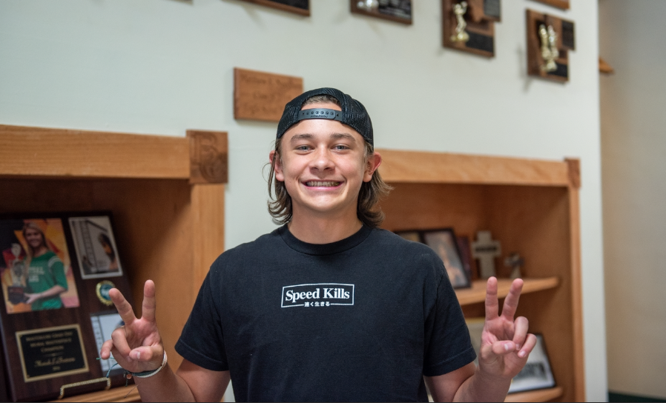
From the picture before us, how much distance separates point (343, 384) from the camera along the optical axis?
3.42 feet

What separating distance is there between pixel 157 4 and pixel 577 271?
192 centimetres

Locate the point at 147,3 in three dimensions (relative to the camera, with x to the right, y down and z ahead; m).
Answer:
(-0.44, -0.48, 1.40)

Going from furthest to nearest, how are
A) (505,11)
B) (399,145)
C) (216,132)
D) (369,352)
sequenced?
(505,11) → (399,145) → (216,132) → (369,352)

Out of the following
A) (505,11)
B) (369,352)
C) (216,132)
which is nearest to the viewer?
(369,352)

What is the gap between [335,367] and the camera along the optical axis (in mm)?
1049

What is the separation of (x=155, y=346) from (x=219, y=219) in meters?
0.55

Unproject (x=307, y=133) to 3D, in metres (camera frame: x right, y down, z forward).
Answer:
(-0.05, -0.13, 1.12)

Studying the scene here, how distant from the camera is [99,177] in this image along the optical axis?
4.37 feet

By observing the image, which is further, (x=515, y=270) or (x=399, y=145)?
(x=515, y=270)

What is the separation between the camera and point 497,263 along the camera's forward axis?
8.82 feet

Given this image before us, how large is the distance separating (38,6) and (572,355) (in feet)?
7.41

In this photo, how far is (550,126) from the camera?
93.9 inches

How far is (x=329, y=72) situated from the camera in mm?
1748

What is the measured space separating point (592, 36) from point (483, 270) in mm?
1115

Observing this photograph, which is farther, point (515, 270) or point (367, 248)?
point (515, 270)

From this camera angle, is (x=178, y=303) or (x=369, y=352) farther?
(x=178, y=303)

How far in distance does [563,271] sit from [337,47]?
1.39 meters

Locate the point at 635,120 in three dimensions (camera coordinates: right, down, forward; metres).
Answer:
(0.70, -0.19, 1.34)

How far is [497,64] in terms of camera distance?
2.22 meters

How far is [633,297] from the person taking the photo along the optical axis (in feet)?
4.92

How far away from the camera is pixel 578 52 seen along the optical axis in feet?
8.16

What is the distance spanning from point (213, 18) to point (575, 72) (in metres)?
1.66
